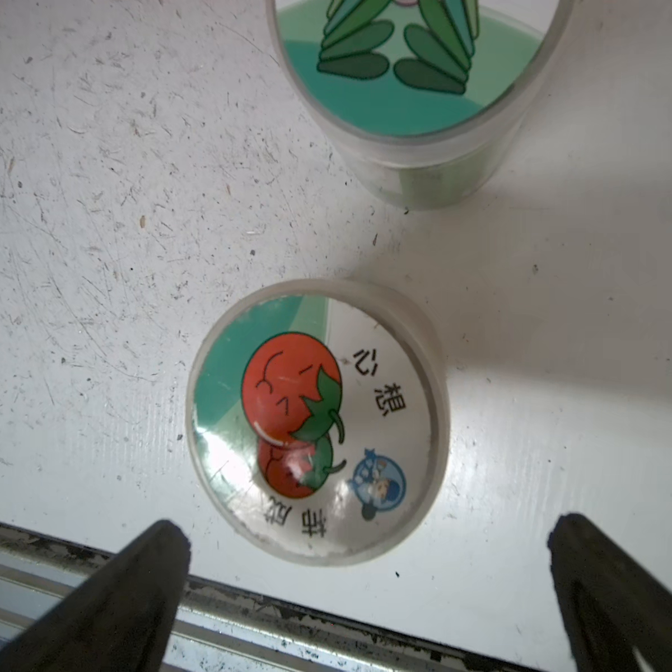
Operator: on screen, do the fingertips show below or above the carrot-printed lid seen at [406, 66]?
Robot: below
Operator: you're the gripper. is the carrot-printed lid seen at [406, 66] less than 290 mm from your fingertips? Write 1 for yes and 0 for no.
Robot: 1
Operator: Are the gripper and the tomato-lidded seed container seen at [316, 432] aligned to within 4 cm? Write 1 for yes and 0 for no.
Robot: 1
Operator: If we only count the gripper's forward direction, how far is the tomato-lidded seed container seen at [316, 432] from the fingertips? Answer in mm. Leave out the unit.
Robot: 24
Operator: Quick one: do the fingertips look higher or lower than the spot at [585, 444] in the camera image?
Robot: lower
